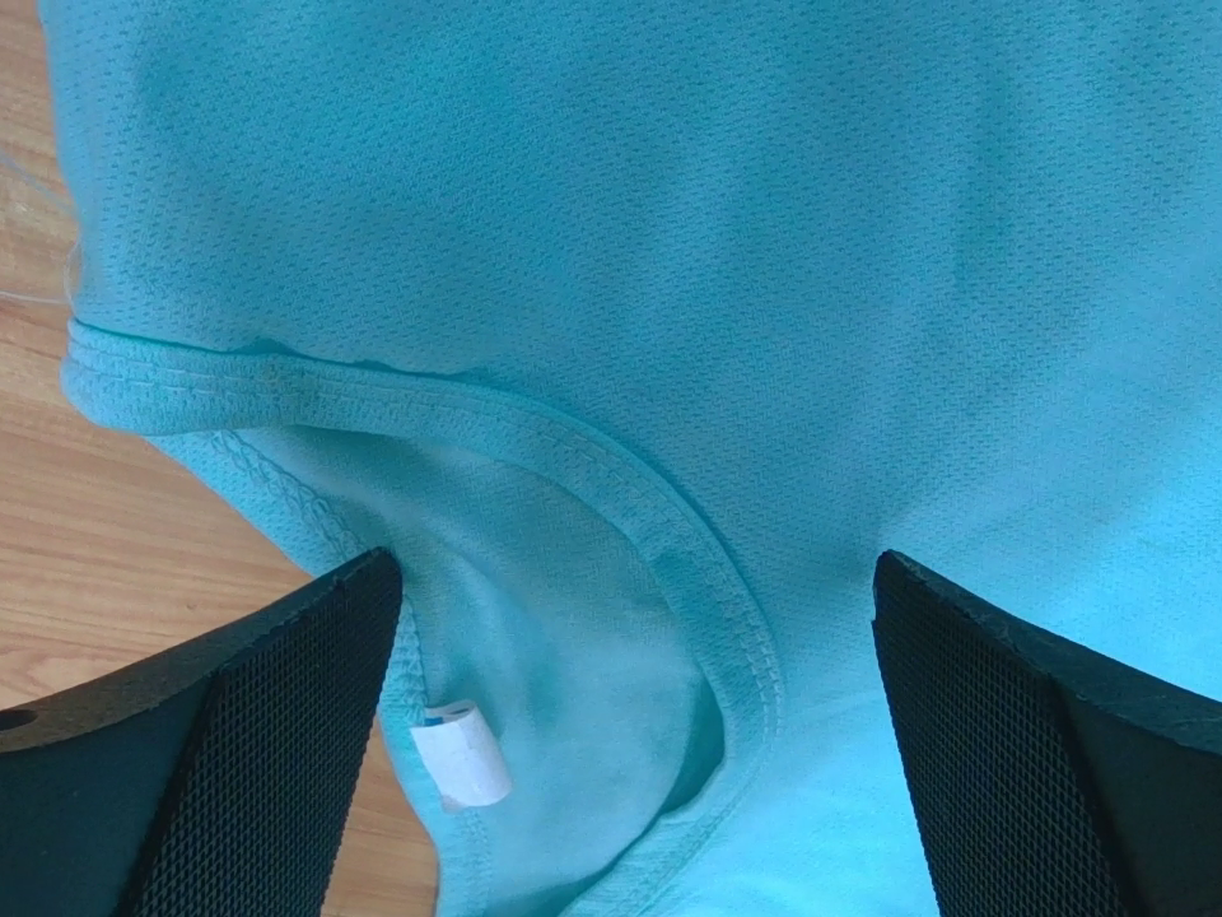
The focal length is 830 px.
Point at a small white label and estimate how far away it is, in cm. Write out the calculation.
Position in the image: (462, 752)
Edge pixels: (428, 772), (497, 738)
Apparent size = √((497 − 428)² + (772 − 738)²) = 77 px
Physical size ≈ 1.7 cm
Distance from the camera = focal length × physical size / apparent size = 830 × 1.7 / 77 = 18.3 cm
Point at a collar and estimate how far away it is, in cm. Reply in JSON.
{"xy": [653, 516], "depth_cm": 14.6}
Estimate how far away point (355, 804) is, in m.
0.193
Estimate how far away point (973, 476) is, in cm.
14.7
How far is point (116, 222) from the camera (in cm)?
11.2
